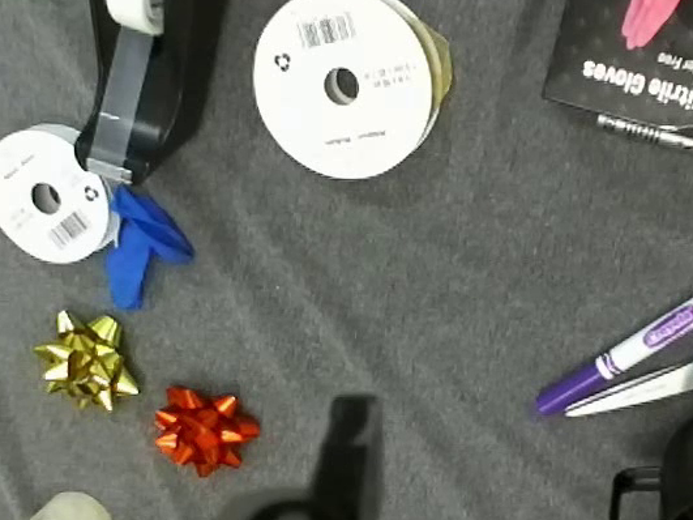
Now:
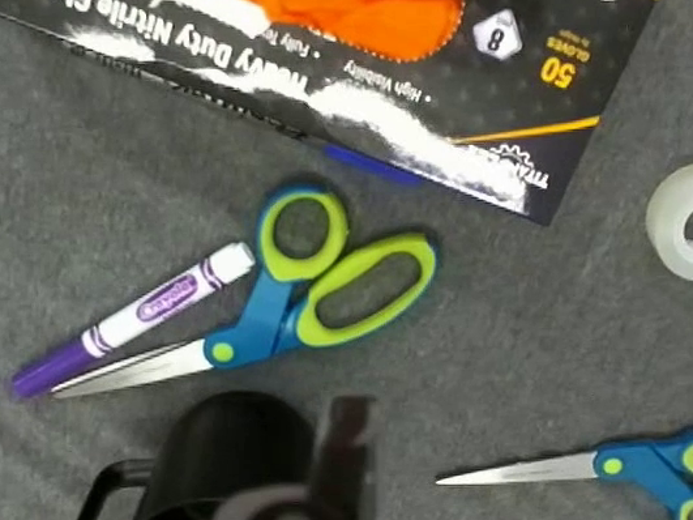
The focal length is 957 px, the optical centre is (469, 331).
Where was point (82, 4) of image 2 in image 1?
[637, 88]
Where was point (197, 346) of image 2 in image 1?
[692, 368]
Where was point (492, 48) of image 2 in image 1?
out of view
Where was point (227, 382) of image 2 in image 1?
out of view
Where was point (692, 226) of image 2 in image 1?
out of view
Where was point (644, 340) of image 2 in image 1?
out of view
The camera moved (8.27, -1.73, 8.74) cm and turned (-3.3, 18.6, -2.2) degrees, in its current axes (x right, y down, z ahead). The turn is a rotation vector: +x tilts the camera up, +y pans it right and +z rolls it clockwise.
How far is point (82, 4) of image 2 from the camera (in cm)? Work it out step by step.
Same point in image 1: (637, 88)
Lens distortion: small
Without the rotation = (637, 88) rotated by (3.3, -18.6, 2.2) degrees = (334, 30)
Disparity in x = 334 - 82 = 252 px
Pixels from centre = 334 - 469 = -135 px
Depth = (focal length × move right - pixels from centre × move ahead) / disparity = (957 × 8.27 - (-135) × 8.74) / 252 = (7914.39 - (-1179.9)) / 252 = 9094.29 / 252 = 36.1 cm
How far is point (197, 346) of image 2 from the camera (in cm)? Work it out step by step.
Same point in image 1: (692, 368)
Lens distortion: small
Without the rotation = (692, 368) rotated by (3.3, -18.6, 2.2) degrees = (377, 315)
Disparity in x = 377 - 197 = 180 px
Pixels from centre = 377 - 469 = -92 px
Depth = (focal length × move right - pixels from centre × move ahead) / disparity = (957 × 8.27 - (-92) × 8.74) / 180 = (7914.39 - (-804.08)) / 180 = 8718.47 / 180 = 48.4 cm
